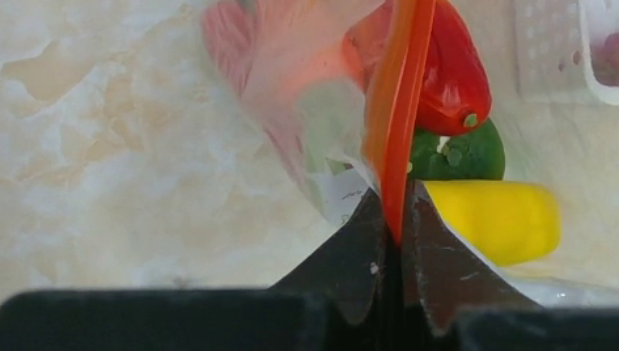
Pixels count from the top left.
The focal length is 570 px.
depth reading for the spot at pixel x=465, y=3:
0.38m
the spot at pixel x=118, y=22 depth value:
0.33m
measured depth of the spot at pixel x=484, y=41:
0.38m
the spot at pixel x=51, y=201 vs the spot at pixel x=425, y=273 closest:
the spot at pixel x=425, y=273
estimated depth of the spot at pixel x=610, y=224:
0.39m
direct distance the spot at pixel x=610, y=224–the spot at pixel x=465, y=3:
0.20m
